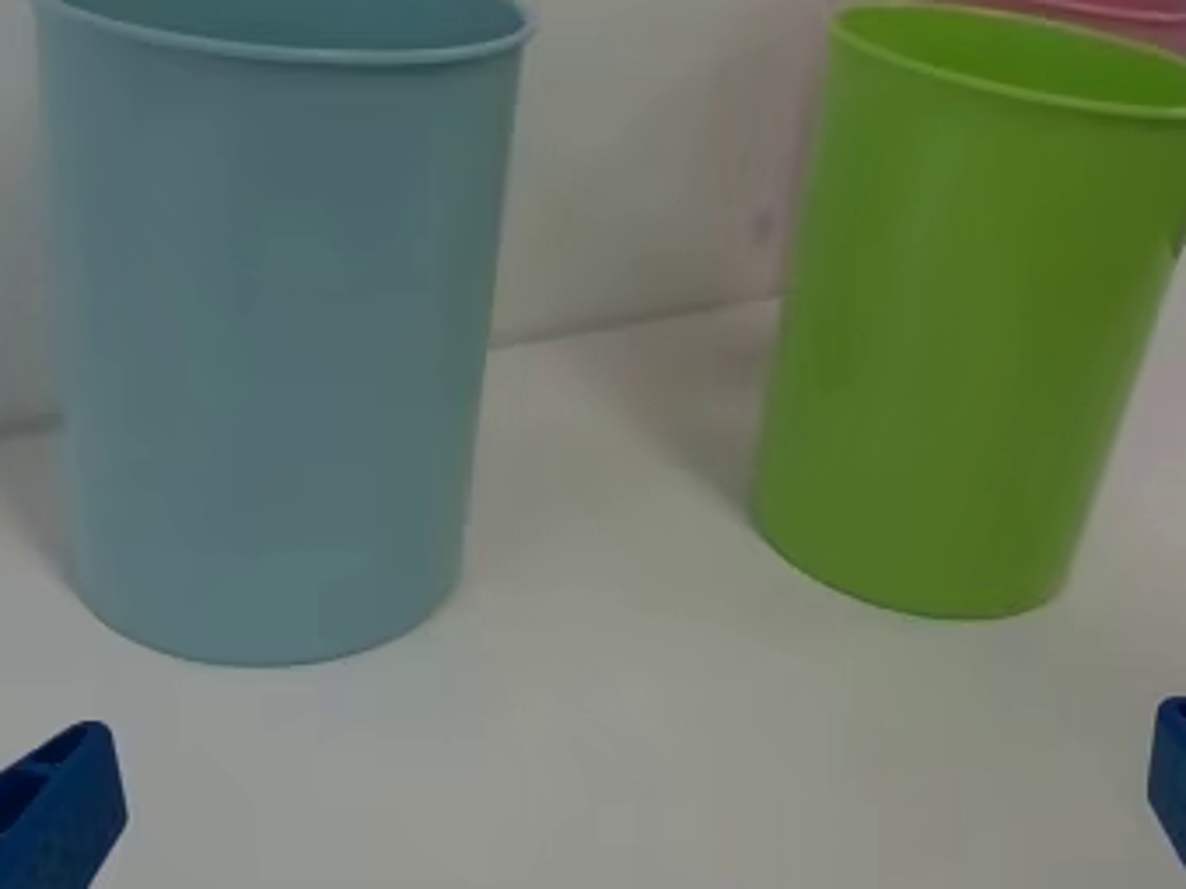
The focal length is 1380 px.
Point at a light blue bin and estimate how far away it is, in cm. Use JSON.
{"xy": [278, 243], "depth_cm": 41.2}
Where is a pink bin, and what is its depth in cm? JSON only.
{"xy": [1135, 12], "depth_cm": 74.8}
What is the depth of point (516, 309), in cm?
74.1
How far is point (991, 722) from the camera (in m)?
0.50
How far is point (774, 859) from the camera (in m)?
0.43
